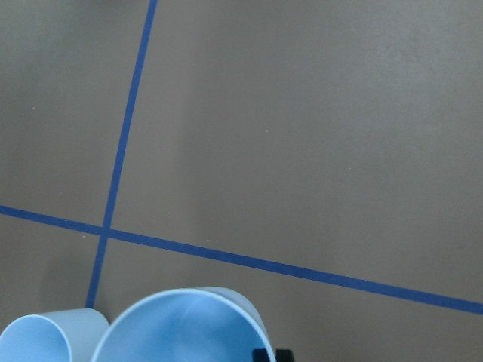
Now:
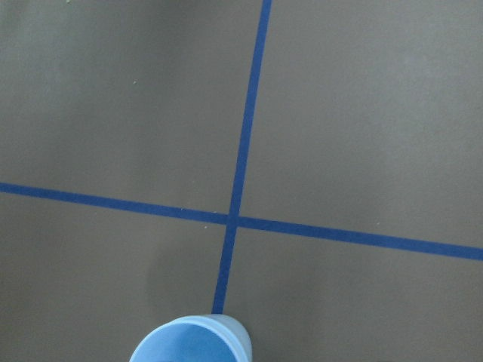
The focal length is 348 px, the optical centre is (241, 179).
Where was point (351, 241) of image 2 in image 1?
[194, 254]
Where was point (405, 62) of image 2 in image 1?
[255, 99]
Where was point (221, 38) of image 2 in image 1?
[107, 68]
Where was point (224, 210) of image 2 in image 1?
[99, 223]
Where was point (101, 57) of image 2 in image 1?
[9, 81]
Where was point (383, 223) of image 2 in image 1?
[220, 240]
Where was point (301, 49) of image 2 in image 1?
[172, 82]
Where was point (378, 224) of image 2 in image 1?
[217, 241]
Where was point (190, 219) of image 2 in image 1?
[72, 229]
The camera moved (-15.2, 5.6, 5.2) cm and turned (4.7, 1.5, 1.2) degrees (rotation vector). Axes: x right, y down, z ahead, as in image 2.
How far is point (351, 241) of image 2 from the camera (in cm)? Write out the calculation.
Same point in image 1: (194, 254)
Lens distortion: small
Corrected for the turn = (194, 254) rotated by (-4.7, -1.5, -1.2) degrees = (185, 286)
Parallax in x = 185 - 351 = -166 px
Pixels from centre = 185 - 241 = -56 px
Depth = (focal length * move right - pixels from centre * move ahead) / parallax = (348 * (-15.2) - (-56) * 5.2) / (-166) = (-5289.6 - (-291.2)) / (-166) = -4998.4 / (-166) = 30.1 cm
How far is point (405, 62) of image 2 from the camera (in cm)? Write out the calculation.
Same point in image 1: (255, 99)
Lens distortion: small
Corrected for the turn = (255, 99) rotated by (-4.7, -1.5, -1.2) degrees = (244, 128)
Parallax in x = 244 - 405 = -161 px
Pixels from centre = 244 - 241 = 3 px
Depth = (focal length * move right - pixels from centre * move ahead) / parallax = (348 * (-15.2) - 3 * 5.2) / (-161) = (-5289.6 - 15.6) / (-161) = -5305.2 / (-161) = 33.0 cm
